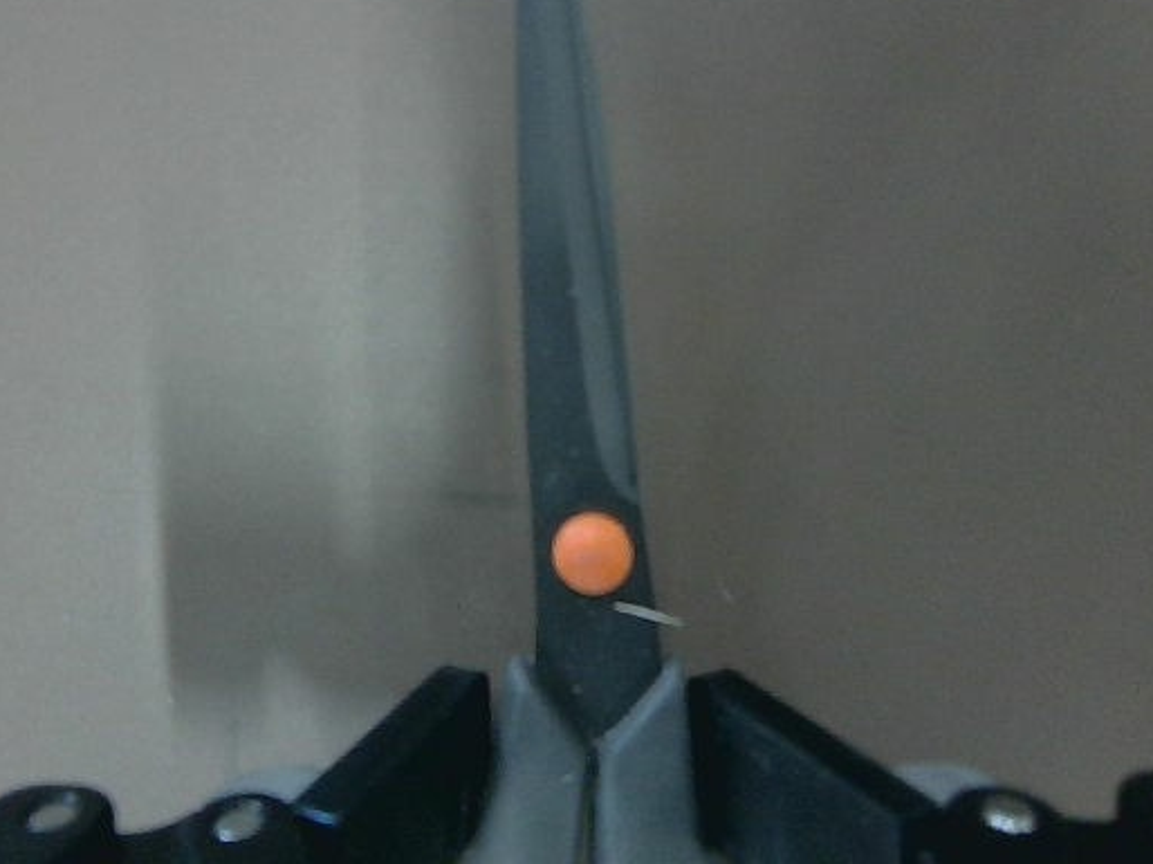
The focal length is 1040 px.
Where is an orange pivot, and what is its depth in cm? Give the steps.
Position in the image: (591, 544)
Opposite edges: (593, 512), (593, 595)
Size in pixels = 595 - 512 = 83 px
Physical size ≈ 1.0 cm
Distance from the camera = focal length · physical size / size in pixels = 1040 · 1.0 / 83 = 12.5 cm
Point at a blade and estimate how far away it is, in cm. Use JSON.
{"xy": [600, 660], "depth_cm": 13.0}
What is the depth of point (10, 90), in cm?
14.7
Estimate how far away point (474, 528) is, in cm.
15.1
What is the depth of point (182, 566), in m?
0.153
